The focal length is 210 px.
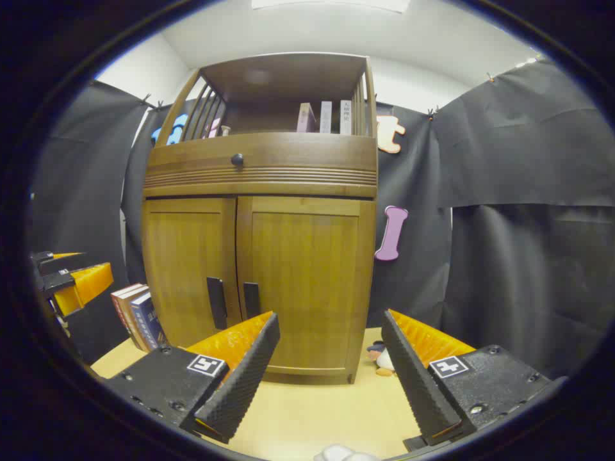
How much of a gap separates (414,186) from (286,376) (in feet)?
3.699

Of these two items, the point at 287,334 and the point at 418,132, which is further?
the point at 418,132

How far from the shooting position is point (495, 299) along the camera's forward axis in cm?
53.8

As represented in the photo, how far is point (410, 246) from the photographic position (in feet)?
3.096

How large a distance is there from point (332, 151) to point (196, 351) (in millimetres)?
428

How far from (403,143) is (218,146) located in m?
0.973

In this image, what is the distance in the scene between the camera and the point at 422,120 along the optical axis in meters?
0.955

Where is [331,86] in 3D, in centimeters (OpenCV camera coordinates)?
(7.3, -65.7, 62.0)

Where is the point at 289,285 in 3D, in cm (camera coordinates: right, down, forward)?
(-4.0, 13.3, 42.3)

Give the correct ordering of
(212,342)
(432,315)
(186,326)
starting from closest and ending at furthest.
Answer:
(212,342) < (186,326) < (432,315)

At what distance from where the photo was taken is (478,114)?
1.818 feet

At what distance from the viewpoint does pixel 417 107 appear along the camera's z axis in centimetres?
96.5

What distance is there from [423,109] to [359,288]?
53.41 inches

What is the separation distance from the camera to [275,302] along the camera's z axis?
42.6 cm

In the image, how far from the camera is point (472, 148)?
0.668 m

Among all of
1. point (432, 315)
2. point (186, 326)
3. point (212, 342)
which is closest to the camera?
point (212, 342)

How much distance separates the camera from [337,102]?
0.711 meters

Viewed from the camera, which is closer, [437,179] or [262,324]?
[262,324]

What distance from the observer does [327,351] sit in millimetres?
431

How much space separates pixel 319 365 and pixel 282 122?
100.2 centimetres

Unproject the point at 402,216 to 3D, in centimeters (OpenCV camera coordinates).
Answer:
(48.2, -8.6, 95.1)

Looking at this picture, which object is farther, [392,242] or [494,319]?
[392,242]

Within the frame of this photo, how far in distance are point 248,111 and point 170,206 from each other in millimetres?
635
